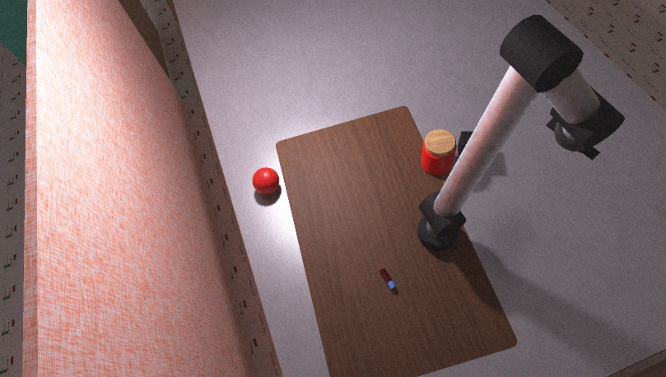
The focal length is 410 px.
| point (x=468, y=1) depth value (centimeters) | 136 |
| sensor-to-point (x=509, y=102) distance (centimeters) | 59 |
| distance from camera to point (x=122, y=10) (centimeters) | 169 |
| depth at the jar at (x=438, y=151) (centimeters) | 97 |
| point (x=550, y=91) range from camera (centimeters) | 58 |
